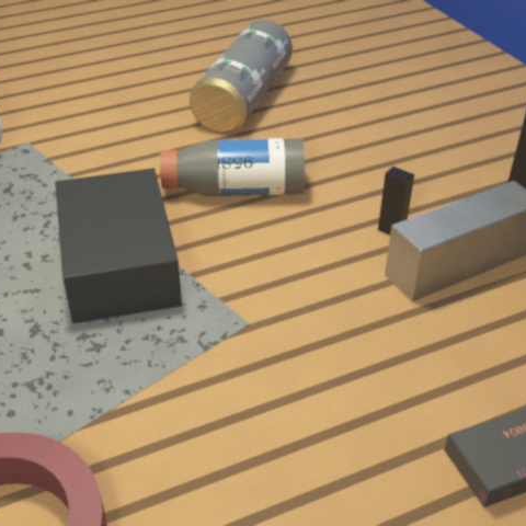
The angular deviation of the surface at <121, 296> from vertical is 0 deg.
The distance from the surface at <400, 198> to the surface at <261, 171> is 106 mm.
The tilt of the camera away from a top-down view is 49 deg.
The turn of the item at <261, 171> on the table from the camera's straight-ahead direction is 87 deg.
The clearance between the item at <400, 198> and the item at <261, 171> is 62 mm.
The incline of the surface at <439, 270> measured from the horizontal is 90 deg.
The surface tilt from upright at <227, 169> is 31 deg.
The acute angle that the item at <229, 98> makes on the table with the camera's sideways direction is 70 deg.
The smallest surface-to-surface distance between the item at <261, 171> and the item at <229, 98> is 54 mm.
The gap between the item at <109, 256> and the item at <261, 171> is 12 mm.
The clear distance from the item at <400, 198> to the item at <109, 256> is 155 mm.
